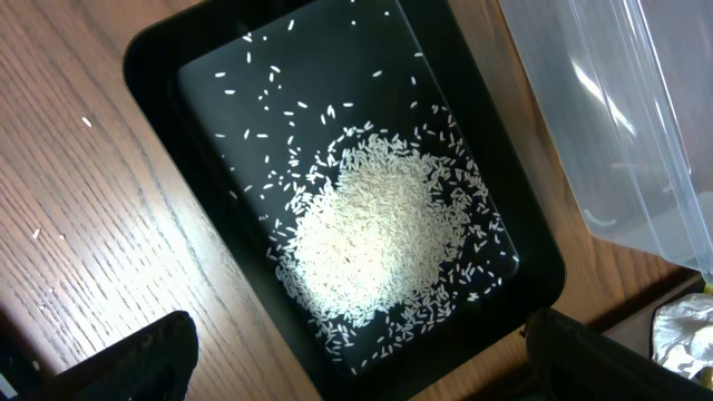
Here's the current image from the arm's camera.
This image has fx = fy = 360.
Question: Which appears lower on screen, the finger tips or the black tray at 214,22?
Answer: The finger tips.

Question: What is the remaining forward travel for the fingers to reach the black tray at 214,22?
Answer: Approx. 6.4 in.

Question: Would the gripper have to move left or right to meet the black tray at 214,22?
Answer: Left.

